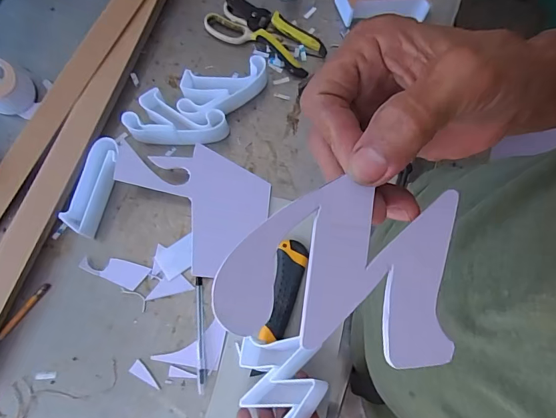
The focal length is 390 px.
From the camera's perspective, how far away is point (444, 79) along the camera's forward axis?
0.154 metres

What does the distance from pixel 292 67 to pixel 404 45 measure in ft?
1.439

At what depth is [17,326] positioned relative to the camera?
50.1 cm

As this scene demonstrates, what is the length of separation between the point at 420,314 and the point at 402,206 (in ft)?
0.165

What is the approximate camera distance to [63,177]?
1.813ft

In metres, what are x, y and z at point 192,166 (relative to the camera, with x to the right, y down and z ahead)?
(-0.115, -0.057, 0.529)

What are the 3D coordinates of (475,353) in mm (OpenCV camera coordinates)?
(133, 97, 263)

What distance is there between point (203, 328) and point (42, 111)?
0.376 metres

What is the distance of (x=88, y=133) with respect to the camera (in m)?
0.565

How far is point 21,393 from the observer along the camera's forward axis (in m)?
0.484

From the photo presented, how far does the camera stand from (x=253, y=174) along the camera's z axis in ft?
1.774

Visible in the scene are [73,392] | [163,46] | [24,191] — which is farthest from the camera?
[163,46]

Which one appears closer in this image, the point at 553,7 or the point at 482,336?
the point at 482,336

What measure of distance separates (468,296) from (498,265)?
1.14 inches

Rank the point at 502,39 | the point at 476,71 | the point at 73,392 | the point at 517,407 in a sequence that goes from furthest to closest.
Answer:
the point at 73,392, the point at 517,407, the point at 502,39, the point at 476,71

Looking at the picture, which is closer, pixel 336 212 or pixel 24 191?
pixel 336 212

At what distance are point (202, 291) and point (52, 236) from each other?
0.720 ft

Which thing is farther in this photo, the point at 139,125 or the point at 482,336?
the point at 139,125

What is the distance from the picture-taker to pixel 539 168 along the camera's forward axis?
0.910 ft

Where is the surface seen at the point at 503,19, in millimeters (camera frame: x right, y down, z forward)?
(942, -793, 1613)

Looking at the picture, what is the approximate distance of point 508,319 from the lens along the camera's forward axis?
242 mm

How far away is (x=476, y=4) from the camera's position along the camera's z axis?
1.537m

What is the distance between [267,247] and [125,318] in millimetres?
409
